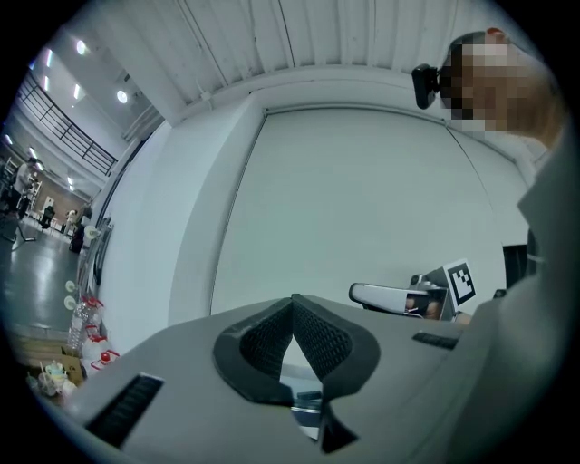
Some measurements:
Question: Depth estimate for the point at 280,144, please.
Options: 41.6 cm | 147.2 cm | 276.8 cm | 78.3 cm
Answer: 78.3 cm

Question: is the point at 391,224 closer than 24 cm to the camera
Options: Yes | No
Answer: No

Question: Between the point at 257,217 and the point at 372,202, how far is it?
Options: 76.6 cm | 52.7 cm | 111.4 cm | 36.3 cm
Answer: 52.7 cm

